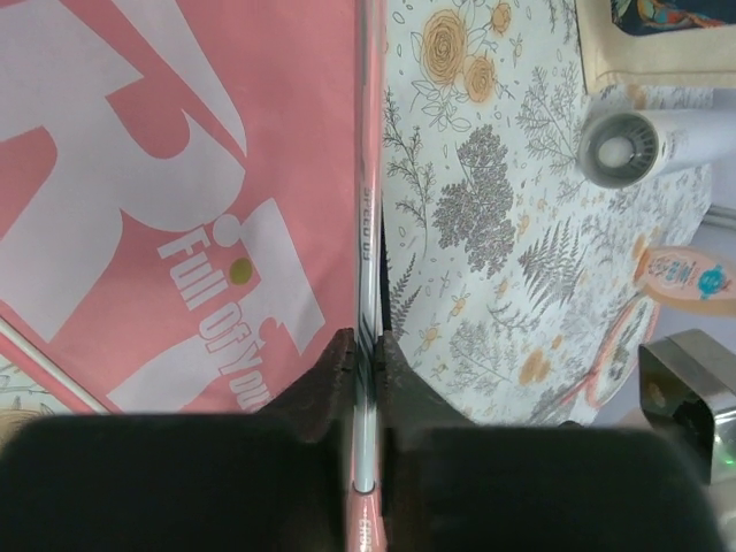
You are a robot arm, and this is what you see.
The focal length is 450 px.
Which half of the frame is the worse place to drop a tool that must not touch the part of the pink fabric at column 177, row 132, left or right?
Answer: Left
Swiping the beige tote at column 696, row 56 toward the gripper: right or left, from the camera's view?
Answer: Left
